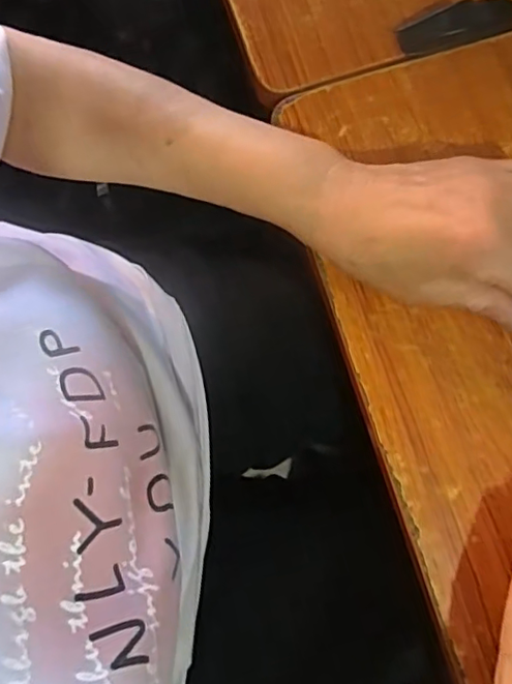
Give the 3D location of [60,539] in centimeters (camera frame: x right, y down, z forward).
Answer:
(-7.7, 7.5, 25.8)

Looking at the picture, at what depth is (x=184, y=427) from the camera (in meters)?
0.377

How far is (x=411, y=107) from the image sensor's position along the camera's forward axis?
0.334m

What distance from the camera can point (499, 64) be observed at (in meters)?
0.334

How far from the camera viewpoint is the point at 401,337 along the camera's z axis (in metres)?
0.330

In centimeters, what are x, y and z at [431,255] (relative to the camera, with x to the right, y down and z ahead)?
(8.4, -4.3, 27.4)

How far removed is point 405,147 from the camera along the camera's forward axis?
0.333 m

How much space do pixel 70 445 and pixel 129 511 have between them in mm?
50

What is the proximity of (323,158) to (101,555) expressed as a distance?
0.210m

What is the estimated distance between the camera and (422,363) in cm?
32.9

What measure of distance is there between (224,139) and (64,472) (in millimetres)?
172

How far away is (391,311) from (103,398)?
0.159m

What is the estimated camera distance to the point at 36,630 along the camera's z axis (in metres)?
0.244

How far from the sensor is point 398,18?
33.9 cm

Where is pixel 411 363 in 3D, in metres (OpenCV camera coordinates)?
(0.086, 0.009, 0.329)

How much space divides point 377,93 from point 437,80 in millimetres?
38

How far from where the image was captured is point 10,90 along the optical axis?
0.289 meters

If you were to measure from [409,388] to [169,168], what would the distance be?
0.578ft
